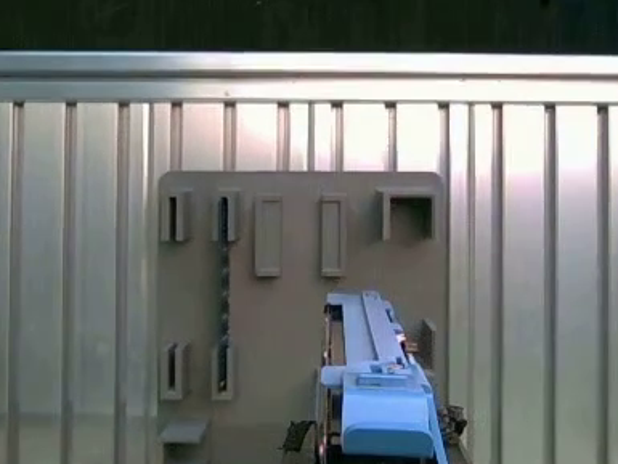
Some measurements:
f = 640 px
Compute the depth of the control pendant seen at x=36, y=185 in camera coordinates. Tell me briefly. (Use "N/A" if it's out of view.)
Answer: N/A
Locate the grey fixture plate and estimate the distance from the camera (inches). (Use "N/A" if it's out of view.)
Answer: x=300, y=272, 18.2 inches
